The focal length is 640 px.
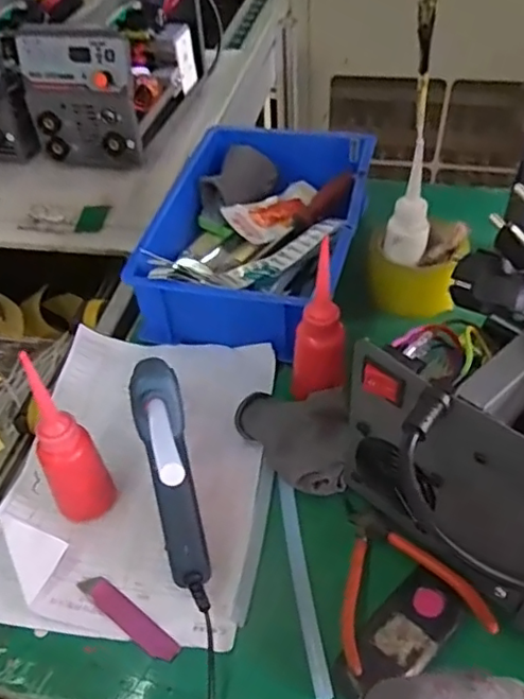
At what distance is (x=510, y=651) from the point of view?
16.31 inches

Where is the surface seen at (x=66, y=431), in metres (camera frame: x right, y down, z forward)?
(-0.142, 0.060, 0.454)

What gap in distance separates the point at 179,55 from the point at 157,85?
8.1 centimetres

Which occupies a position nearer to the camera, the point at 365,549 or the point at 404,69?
the point at 365,549

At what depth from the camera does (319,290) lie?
1.695 ft

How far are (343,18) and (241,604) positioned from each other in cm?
140.0

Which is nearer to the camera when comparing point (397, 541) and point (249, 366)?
point (397, 541)

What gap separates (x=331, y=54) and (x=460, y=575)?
1394mm

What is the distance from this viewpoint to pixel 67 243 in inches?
32.84

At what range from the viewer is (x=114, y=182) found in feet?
3.087

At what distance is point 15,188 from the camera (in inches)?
39.02

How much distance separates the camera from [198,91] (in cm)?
112.1

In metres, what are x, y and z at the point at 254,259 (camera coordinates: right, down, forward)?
(-0.009, -0.094, 0.697)

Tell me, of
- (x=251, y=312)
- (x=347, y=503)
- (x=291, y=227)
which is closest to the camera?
(x=347, y=503)

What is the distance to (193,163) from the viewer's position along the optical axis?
0.760 m

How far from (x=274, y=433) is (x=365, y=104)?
1299 millimetres

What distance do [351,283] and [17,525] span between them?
1.562ft

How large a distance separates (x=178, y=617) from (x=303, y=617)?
91 millimetres

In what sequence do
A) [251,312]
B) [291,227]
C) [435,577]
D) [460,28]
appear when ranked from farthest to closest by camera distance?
[460,28] → [291,227] → [251,312] → [435,577]

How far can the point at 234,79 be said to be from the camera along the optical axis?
119.7 cm

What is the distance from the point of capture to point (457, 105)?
161.7 centimetres

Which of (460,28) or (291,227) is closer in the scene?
(291,227)

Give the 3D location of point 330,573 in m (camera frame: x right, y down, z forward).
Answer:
(0.051, 0.168, 0.466)
